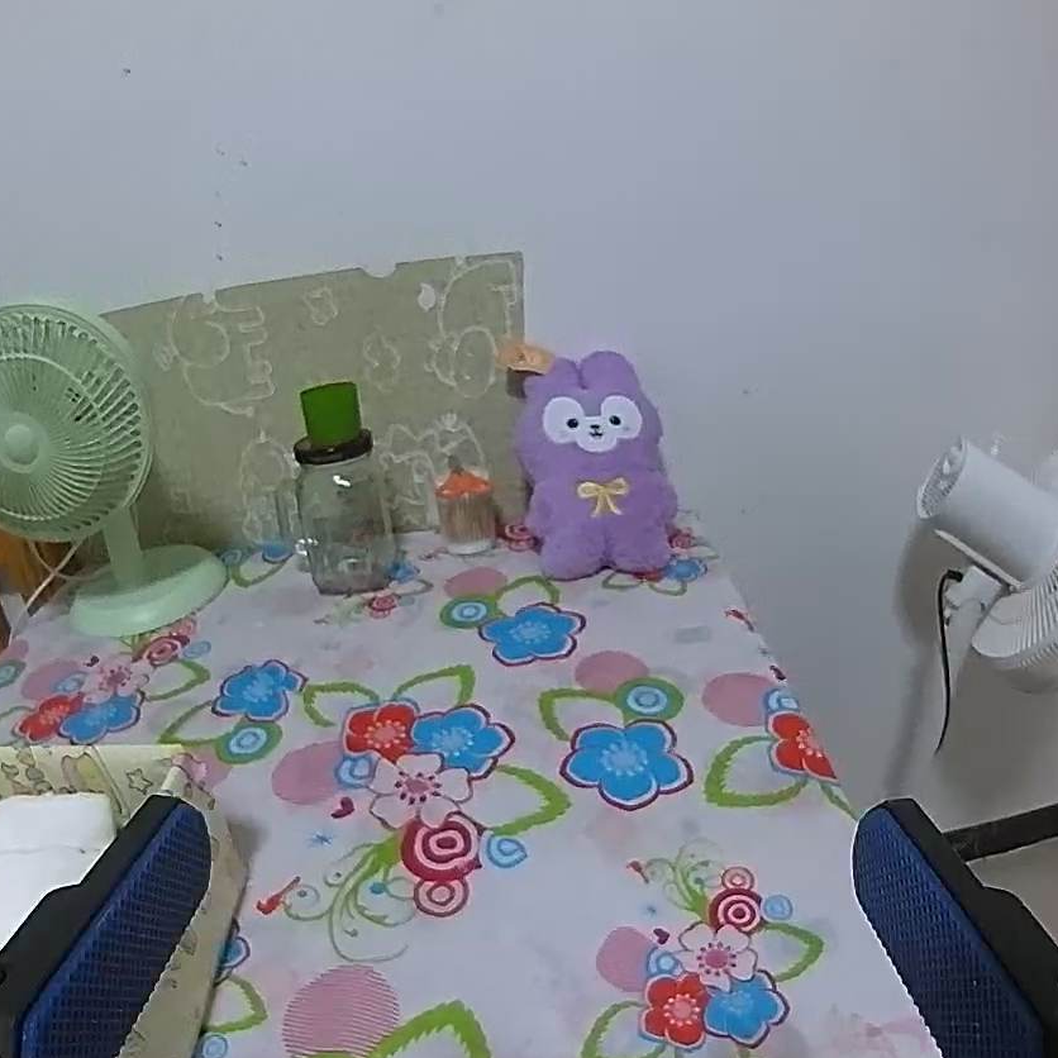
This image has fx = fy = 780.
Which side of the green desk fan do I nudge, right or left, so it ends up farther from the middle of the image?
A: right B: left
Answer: A: right
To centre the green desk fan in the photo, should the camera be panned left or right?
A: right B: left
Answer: B: left
